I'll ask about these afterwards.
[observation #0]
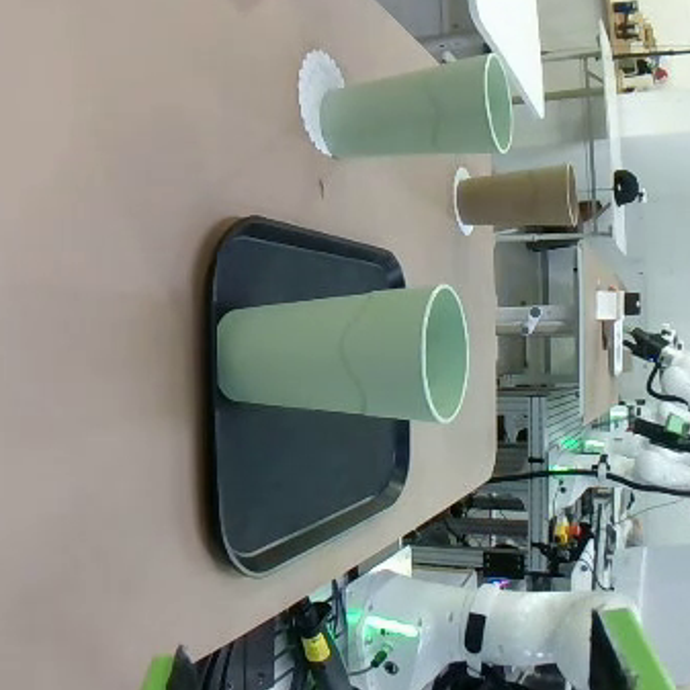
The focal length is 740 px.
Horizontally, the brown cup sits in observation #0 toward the right.
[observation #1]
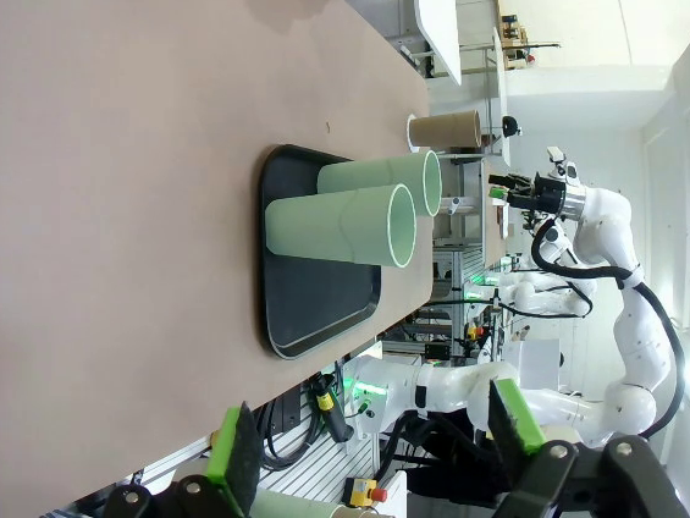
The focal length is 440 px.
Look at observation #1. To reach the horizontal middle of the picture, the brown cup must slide left.
